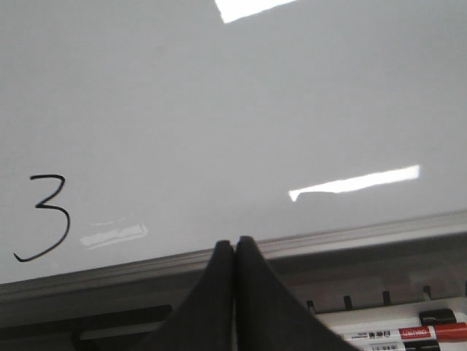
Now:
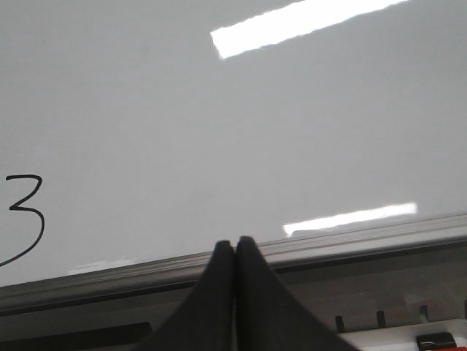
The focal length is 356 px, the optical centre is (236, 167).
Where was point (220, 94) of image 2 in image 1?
[231, 94]
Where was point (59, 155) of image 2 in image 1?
[78, 155]
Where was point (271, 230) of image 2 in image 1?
[282, 228]
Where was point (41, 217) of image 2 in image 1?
[66, 214]
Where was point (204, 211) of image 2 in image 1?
[219, 208]
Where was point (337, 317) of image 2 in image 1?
[345, 297]
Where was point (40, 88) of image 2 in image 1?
[54, 88]
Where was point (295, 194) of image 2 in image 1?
[306, 191]
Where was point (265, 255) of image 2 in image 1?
[276, 251]
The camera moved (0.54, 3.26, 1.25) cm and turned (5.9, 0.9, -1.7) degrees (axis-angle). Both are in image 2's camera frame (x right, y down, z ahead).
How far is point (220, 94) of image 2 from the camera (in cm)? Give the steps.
Same point in image 1: (231, 94)
Lens distortion: small
Without the rotation = (231, 94) rotated by (-5.9, -0.9, 1.7) degrees = (227, 131)
Shift in y = 131 - 94 = 37 px
Pixels from centre = 131 - 167 = -36 px
Depth = (focal length * move down - pixels from centre * move ahead) / shift = (356 * 3.26 - (-36) * 1.25) / 37 = (1160.56 - (-45)) / 37 = 1205.56 / 37 = 32.6 cm
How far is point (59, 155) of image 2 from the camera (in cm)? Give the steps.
Same point in image 1: (78, 155)
Lens distortion: small
Without the rotation = (78, 155) rotated by (-5.9, -0.9, 1.7) degrees = (71, 187)
Shift in y = 187 - 155 = 32 px
Pixels from centre = 187 - 167 = 20 px
Depth = (focal length * move down - pixels from centre * move ahead) / shift = (356 * 3.26 - 20 * 1.25) / 32 = (1160.56 - 25) / 32 = 1135.56 / 32 = 35.5 cm
